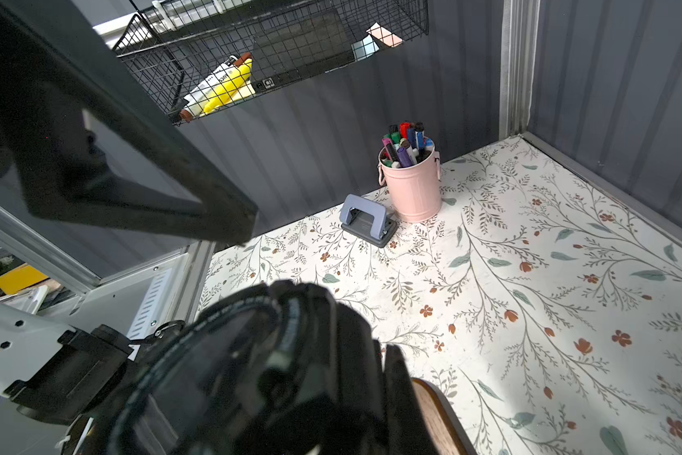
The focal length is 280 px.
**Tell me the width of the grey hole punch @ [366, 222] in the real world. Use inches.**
2.7 inches

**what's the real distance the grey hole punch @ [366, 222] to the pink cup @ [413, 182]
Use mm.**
120 millimetres

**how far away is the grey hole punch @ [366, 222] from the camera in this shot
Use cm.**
51.1 centimetres

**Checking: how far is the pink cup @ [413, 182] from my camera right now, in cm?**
44.5 centimetres

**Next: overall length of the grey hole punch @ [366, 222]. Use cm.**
11.1 centimetres

